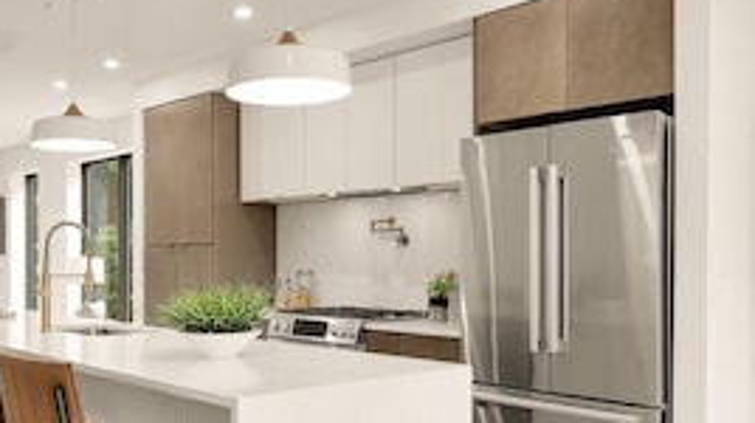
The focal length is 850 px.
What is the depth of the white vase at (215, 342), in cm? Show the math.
Edge pixels: (183, 338), (259, 334)
Real size ≈ 24.3 cm
Size in the image = √((259 − 183)² + (338 − 334)²) = 76 px
Distance from the camera = focal length × real size ÷ size in the image = 850 × 24.3 ÷ 76 = 271.8 cm
